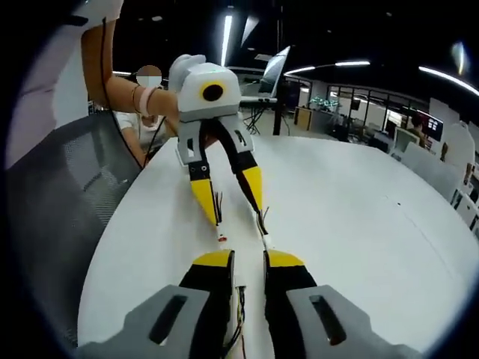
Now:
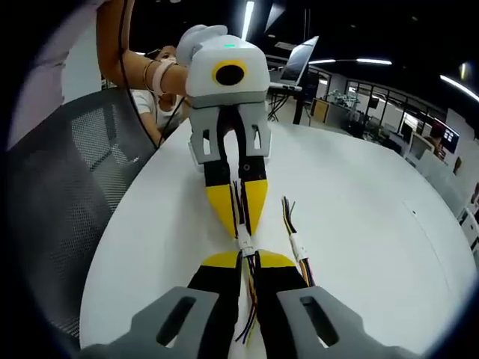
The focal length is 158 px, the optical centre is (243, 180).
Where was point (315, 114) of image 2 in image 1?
[299, 123]
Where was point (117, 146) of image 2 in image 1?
[106, 168]
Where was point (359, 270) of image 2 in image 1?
[343, 265]
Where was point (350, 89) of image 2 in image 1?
[331, 94]
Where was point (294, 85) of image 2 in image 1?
[269, 97]
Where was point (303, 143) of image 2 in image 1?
[282, 152]
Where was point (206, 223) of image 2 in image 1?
[188, 232]
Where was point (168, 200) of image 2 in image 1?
[154, 214]
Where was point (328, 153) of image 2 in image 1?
[307, 159]
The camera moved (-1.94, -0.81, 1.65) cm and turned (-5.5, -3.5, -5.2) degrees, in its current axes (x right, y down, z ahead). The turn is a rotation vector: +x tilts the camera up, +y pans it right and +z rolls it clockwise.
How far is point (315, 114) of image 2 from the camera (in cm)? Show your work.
In image 1: (299, 123)
Lens distortion: too large to triangulate
Estimated depth ≈ 411.3 cm
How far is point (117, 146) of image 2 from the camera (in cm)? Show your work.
In image 1: (106, 168)
Lens distortion: too large to triangulate
Estimated depth ≈ 20.7 cm
